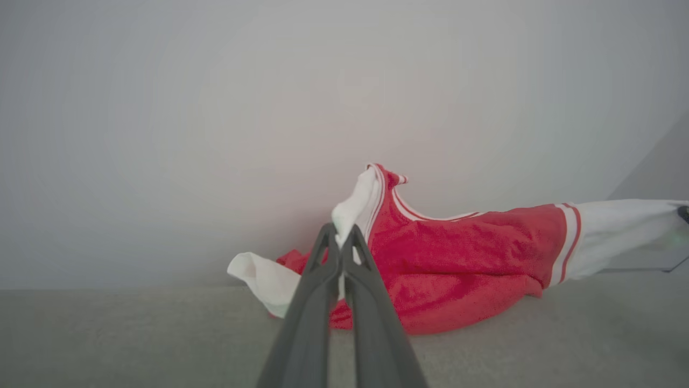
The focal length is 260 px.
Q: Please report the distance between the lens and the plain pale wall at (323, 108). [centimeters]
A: The plain pale wall at (323, 108) sits about 23.8 cm away.
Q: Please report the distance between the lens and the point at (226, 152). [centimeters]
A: The point at (226, 152) sits about 25.3 cm away.
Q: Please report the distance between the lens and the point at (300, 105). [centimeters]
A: The point at (300, 105) sits about 23.4 cm away.
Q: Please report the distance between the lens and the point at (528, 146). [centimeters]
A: The point at (528, 146) sits about 31.0 cm away.
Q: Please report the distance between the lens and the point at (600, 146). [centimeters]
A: The point at (600, 146) sits about 33.0 cm away.
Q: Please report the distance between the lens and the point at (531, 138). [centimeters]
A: The point at (531, 138) sits about 30.2 cm away.
